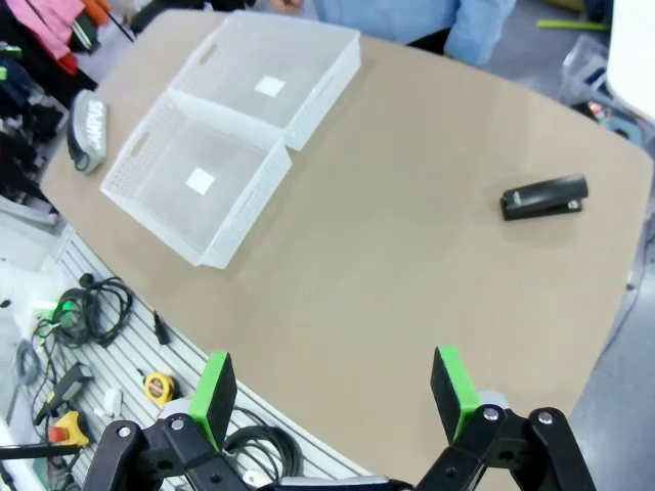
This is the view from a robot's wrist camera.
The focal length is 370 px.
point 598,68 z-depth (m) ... 1.297
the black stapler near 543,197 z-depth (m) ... 0.399
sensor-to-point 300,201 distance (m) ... 0.535
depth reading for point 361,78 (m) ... 0.570
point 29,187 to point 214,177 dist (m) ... 2.067
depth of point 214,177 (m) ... 0.589
